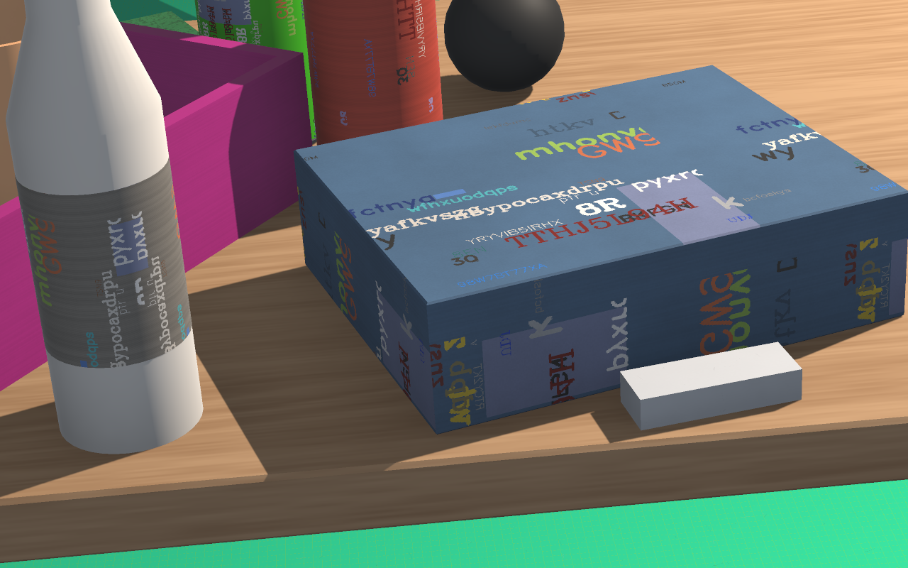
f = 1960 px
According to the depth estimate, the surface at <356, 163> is 894 mm from the camera.
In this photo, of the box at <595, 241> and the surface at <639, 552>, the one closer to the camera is the box at <595, 241>.
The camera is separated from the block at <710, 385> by 787 mm.
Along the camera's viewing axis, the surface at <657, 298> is 805 mm out.
